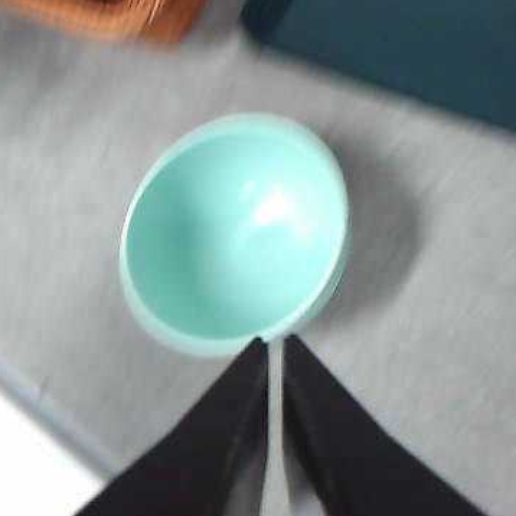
Hey, are your fingertips off to the right of the teal bowl seen at (234, 245)?
A: Yes B: No
Answer: A
Can you tell me whether moving the gripper 130 mm forward would bring its fingertips beyond the teal bowl seen at (234, 245)?
A: Yes B: No
Answer: B
